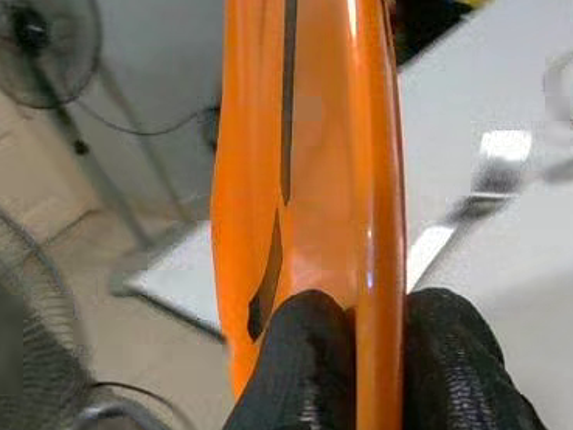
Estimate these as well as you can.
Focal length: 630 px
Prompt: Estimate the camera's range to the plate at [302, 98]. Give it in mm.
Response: About 125 mm

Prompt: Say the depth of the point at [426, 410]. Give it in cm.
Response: About 6.3 cm

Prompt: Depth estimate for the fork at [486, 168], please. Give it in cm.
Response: About 42.0 cm

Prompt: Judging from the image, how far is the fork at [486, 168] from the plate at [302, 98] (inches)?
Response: About 12.7 in

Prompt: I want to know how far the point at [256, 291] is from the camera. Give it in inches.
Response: About 7.3 in

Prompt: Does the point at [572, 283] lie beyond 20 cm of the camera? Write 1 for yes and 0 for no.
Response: 1

